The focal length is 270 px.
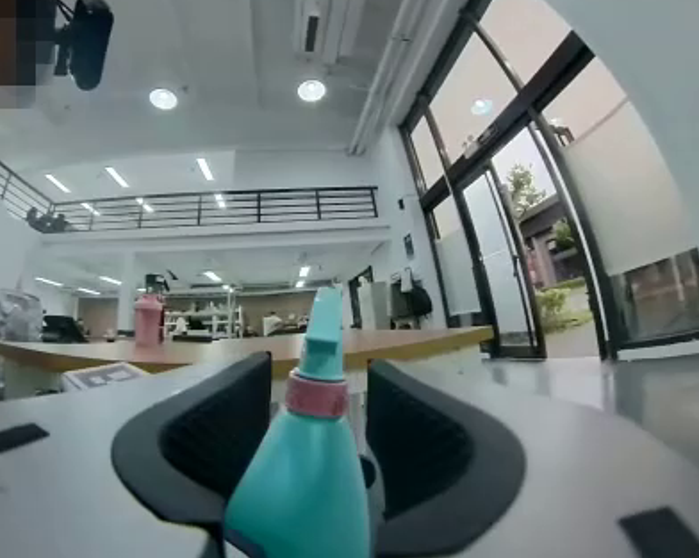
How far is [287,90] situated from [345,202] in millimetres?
2545

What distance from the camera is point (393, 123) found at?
178.73 inches

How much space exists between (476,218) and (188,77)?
5292 millimetres

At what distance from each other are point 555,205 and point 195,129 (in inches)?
239.95

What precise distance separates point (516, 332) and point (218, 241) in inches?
188.40

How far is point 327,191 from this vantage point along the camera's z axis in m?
5.299

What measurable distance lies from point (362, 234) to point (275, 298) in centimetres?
266.9

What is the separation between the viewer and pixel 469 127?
309.6 cm

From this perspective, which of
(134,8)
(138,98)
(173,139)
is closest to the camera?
(134,8)

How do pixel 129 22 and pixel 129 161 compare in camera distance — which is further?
pixel 129 161

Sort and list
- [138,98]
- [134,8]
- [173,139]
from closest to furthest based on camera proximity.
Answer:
[134,8] < [138,98] < [173,139]

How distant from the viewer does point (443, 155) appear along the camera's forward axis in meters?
3.667

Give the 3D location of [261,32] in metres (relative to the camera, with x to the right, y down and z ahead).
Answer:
(-1.343, -3.849, 3.002)

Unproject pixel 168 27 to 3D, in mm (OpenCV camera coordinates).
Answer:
(-2733, -3731, 2415)

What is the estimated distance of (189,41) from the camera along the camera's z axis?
277.0 centimetres

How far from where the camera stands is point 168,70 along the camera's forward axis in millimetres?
3124

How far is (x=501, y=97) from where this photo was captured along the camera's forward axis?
245.0 cm

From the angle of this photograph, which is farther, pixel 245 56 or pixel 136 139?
pixel 136 139

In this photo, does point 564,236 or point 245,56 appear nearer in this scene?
point 564,236

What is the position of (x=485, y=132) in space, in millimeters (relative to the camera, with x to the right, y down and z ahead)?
(1664, -1653, 2730)

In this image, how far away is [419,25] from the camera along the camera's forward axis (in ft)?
9.016

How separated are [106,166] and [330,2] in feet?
18.182

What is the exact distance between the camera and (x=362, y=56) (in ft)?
12.173
